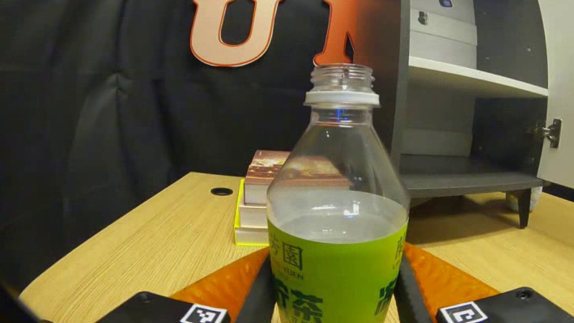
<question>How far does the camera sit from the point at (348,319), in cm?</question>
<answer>10.1 cm.</answer>
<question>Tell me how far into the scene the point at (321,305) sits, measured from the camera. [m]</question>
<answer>0.098 m.</answer>
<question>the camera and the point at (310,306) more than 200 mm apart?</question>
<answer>No.</answer>
